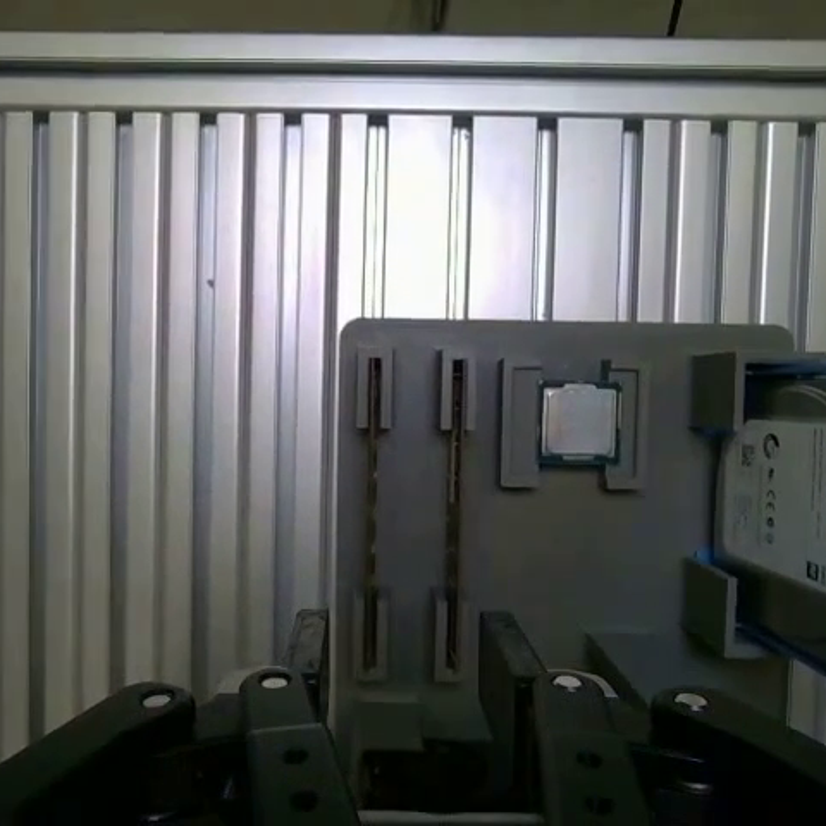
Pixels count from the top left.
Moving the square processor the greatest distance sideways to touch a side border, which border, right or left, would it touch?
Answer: left
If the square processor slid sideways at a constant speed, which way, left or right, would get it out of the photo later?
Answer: left
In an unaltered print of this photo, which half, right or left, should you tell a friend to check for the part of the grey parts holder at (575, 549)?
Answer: right
